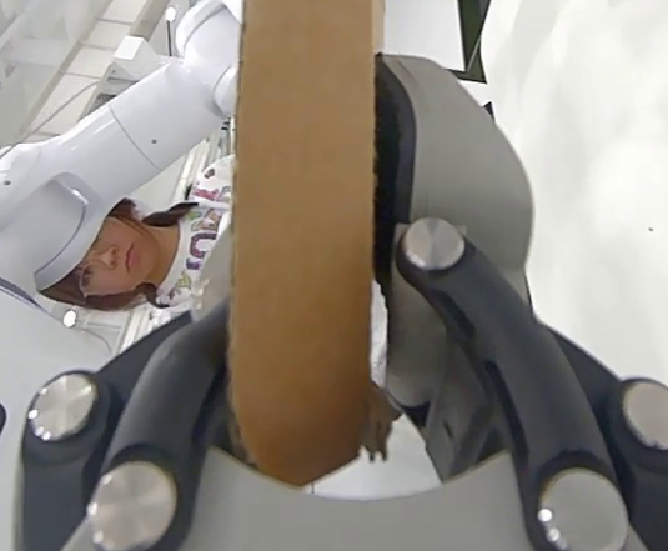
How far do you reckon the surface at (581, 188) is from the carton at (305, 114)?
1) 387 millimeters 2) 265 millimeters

1) 387 millimeters

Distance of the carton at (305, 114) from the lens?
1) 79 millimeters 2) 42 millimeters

1) 79 millimeters

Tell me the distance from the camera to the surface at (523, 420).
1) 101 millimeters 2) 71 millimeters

2) 71 millimeters

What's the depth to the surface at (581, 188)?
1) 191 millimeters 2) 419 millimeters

2) 419 millimeters

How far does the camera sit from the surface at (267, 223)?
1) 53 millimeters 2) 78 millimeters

2) 78 millimeters

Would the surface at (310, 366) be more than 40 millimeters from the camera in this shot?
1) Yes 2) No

1) Yes

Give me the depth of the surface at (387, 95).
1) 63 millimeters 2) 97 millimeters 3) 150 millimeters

2) 97 millimeters

